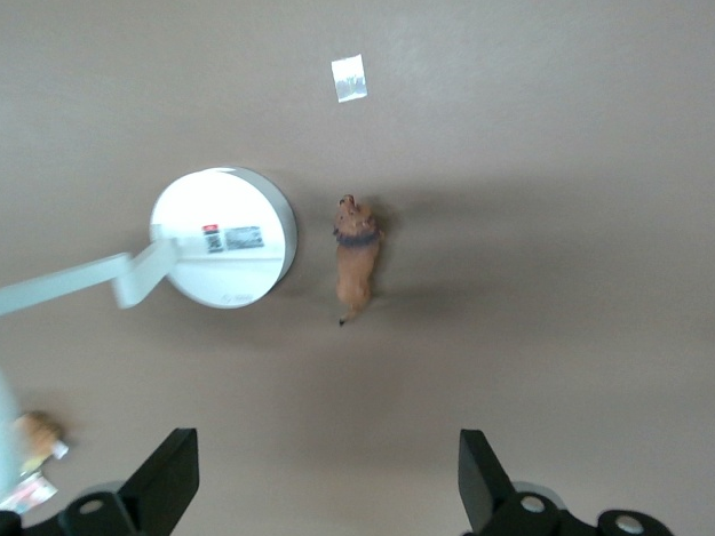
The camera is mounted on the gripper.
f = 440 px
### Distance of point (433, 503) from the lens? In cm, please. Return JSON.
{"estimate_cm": 46.1}

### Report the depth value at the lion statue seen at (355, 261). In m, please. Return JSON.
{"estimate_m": 0.329}

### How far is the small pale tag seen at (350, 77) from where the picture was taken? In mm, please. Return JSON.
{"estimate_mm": 344}

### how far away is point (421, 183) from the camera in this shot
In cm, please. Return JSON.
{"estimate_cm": 36.1}

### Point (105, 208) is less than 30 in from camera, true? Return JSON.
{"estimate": true}

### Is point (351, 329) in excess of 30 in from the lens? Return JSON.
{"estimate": false}

